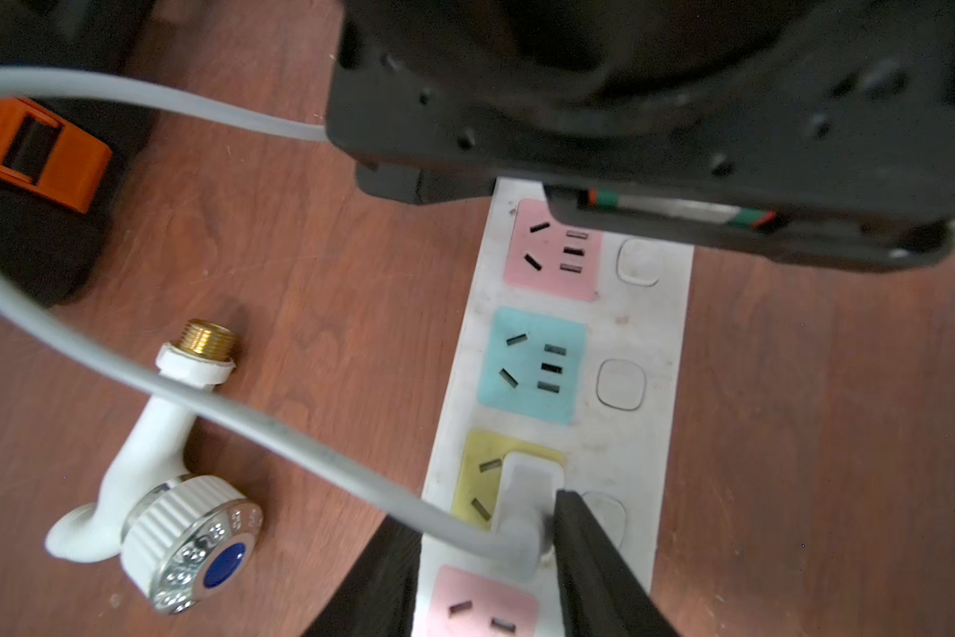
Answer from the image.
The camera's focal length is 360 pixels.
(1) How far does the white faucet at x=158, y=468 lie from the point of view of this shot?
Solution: 147 mm from the camera.
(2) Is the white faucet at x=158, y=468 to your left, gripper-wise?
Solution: Yes
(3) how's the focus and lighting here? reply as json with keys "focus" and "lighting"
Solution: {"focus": "somewhat soft, with the closest parts blurry", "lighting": "moderate, with dark areas on the black parts"}
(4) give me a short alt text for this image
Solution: a gripper at a plug in a colorful power strip beside a white faucet.
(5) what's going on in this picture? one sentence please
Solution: a black gripper is at a white plug with a grey cable in a power strip with colored sockets, with a white faucet lying nearby on a reddish-brown wood surface.
